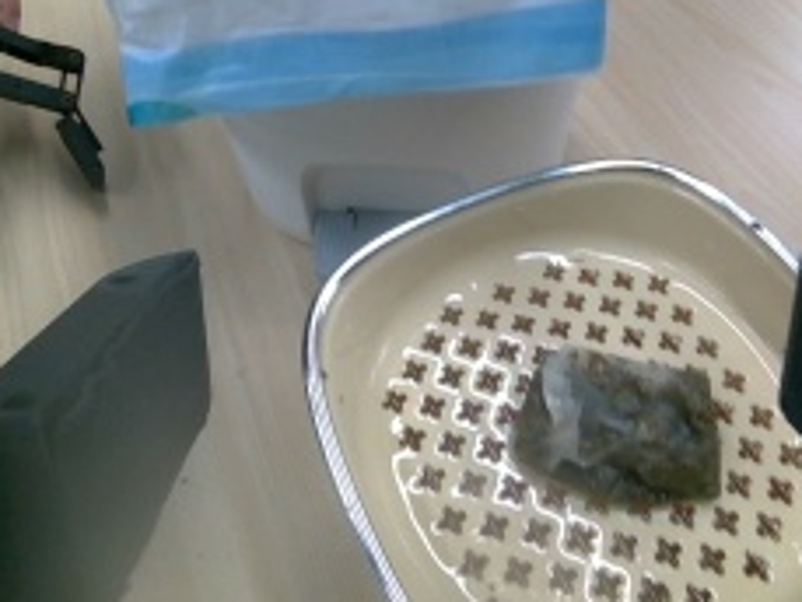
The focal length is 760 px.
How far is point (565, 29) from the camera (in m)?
0.20
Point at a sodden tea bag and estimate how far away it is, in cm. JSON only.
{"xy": [614, 425], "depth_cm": 20.3}
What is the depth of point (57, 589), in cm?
6.0
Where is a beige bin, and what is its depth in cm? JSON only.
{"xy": [401, 152], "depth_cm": 31.0}
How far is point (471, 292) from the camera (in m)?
0.24
